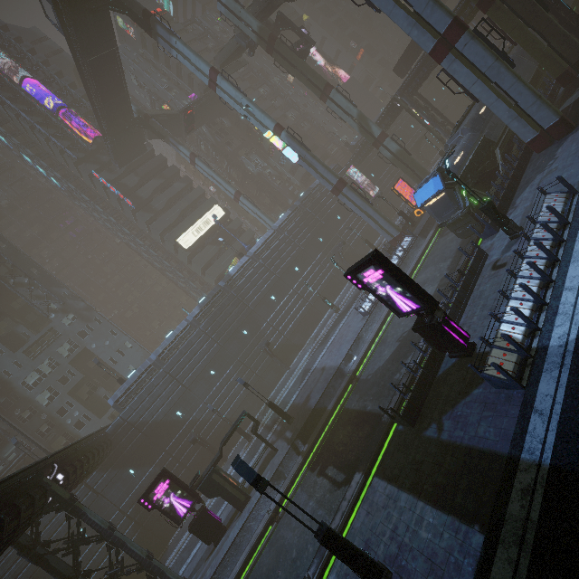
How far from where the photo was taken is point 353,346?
24.4m

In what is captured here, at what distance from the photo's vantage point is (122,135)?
148 feet

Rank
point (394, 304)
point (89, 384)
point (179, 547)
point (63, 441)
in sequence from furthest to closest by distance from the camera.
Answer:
point (89, 384)
point (63, 441)
point (179, 547)
point (394, 304)

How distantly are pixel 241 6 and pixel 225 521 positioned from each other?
5309 cm

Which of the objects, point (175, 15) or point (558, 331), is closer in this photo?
point (558, 331)

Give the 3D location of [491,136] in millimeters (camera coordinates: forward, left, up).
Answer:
(22906, -15999, 12133)

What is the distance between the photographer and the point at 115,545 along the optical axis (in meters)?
17.2

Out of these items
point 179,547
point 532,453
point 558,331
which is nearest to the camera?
point 532,453

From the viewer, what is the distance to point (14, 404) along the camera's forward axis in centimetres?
3897

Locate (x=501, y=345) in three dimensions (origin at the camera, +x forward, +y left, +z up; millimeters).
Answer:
(10352, -7586, -1989)

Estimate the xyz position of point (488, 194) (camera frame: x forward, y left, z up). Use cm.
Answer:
(1945, -1334, 635)

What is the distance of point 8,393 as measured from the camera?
39125mm

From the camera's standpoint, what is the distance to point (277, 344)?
37.5 metres

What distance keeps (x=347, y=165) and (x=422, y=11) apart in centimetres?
3247

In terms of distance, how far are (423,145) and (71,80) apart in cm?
6684

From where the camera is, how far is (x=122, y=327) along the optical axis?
6781cm

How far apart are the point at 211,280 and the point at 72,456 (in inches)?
1297

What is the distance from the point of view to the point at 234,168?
61.2 meters

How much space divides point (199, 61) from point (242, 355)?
33066 millimetres

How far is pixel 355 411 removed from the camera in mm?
18844

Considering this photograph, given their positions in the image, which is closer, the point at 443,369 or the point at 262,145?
the point at 443,369

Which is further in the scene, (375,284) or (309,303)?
(309,303)

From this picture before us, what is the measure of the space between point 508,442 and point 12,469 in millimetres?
51783
